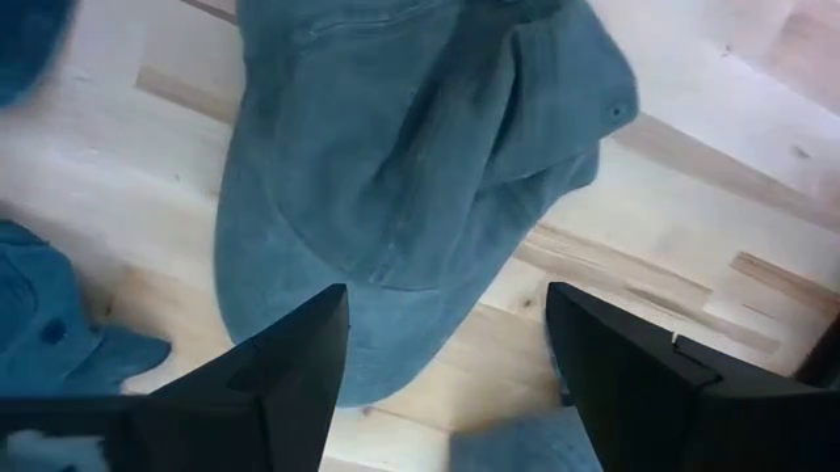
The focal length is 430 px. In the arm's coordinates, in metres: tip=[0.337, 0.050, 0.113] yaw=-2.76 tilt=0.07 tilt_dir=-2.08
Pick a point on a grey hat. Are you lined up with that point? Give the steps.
Grey hat: at (429, 110)
Spot straight below the gripper: (431, 218)
Error right in the image ≈ 0.000 m
Error up in the image ≈ 0.045 m
Image right, in the arm's axes = (cos(yaw), sin(yaw)) = (cos(-2.76), sin(-2.76)) = (-0.928, -0.372)
Image up, in the arm's axes = (-sin(yaw), cos(yaw)) = (0.372, -0.928)
Move = error right × image right + error up × image up = 0.000 × (-0.928, -0.372) + 0.045 × (0.372, -0.928) = (0.017, -0.042) m
Goal = tip + move = (0.337, 0.050) + (0.017, -0.042) = (0.354, 0.008) m
Length of the move = √(0.017² + (-0.042)²) = 0.045 m
Lined up (within 0.02 m)? 0.045 ≥ 0.02, so no
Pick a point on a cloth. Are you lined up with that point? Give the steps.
Cloth: at (66, 359)
Spot straight below the gripper: (431, 218)
Error right in the image ≈ -0.166 m
Error up in the image ≈ -0.061 m
Image right, in the arm's axes = (cos(yaw), sin(yaw)) = (cos(-2.76), sin(-2.76)) = (-0.928, -0.372)
Image up, in the arm's axes = (-sin(yaw), cos(yaw)) = (0.372, -0.928)
Move = error right × image right + error up × image up = -0.166 × (-0.928, -0.372) + (-0.061) × (0.372, -0.928) = (0.131, 0.118) m
Goal = tip + move = (0.337, 0.050) + (0.131, 0.118) = (0.468, 0.168) m
Length of the move = √(0.131² + 0.118²) = 0.176 m
Lined up (within 0.02 m)? 0.176 ≥ 0.02, so no
